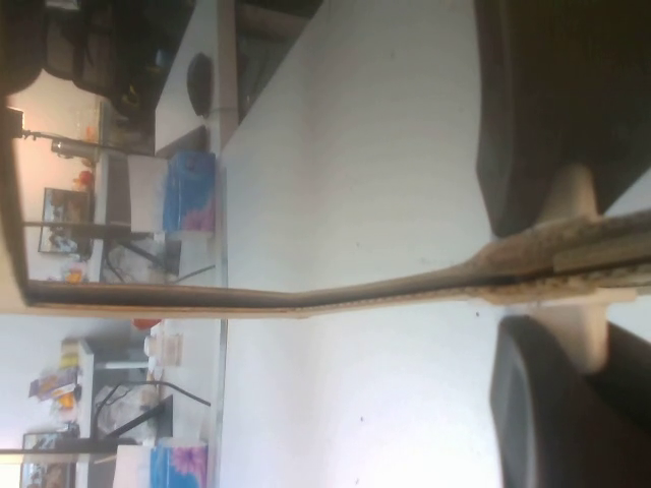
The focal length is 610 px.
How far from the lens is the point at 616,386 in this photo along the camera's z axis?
0.09m

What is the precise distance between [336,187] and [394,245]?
130 mm

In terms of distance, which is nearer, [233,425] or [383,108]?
[383,108]

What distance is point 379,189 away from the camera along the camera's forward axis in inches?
19.64

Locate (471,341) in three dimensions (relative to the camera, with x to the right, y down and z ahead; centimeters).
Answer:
(9.7, 5.7, 39.0)

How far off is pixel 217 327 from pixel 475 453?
22.81 inches

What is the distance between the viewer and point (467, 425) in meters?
0.39

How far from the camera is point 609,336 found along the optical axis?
0.349 ft

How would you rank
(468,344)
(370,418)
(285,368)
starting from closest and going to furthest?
(468,344), (370,418), (285,368)

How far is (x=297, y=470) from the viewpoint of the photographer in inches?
24.82

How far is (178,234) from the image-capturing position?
1.01m

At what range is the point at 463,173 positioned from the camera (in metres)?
0.40

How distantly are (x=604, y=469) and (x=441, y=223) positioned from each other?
0.36 m

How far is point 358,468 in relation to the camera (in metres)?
0.52

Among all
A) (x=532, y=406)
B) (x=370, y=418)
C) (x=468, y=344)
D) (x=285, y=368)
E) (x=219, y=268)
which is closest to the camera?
(x=532, y=406)

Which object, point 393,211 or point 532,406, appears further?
point 393,211

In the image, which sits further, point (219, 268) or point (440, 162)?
point (219, 268)

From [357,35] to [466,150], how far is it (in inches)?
8.37

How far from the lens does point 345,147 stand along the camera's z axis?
1.868ft

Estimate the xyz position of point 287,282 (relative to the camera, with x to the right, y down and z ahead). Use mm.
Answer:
(-33, 34, 672)

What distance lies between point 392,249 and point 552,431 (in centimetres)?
39.6

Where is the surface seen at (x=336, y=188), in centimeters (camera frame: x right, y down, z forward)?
(1.8, -5.9, 58.0)

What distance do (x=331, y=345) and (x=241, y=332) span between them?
281 millimetres
